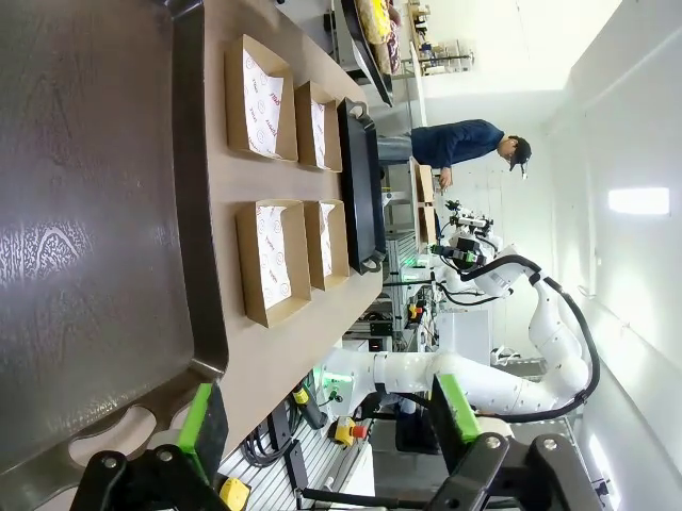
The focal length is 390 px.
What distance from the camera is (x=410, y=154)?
2148 mm

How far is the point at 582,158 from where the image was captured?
11.181 feet

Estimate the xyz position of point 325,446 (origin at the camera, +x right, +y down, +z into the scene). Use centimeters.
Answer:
(-4.2, 52.7, 100.5)

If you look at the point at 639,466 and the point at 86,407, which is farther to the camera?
the point at 639,466

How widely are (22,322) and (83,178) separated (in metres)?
0.11

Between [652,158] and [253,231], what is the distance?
10.248 ft

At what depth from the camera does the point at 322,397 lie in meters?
0.95

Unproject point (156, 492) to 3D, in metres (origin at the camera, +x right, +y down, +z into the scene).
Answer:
(-0.048, 0.060, 0.079)

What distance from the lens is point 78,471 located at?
0.591 feet

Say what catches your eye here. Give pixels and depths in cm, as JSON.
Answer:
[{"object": "brown tray", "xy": [85, 213], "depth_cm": 22.8}]

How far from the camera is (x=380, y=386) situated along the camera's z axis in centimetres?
100.2

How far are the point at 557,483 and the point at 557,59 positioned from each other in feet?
14.84

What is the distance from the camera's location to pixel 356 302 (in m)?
0.86

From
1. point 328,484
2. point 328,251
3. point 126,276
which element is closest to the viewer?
point 126,276

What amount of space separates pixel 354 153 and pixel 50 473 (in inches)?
32.38

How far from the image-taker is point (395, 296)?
2495 millimetres

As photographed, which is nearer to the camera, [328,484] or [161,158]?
[161,158]

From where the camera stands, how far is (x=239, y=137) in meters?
0.41
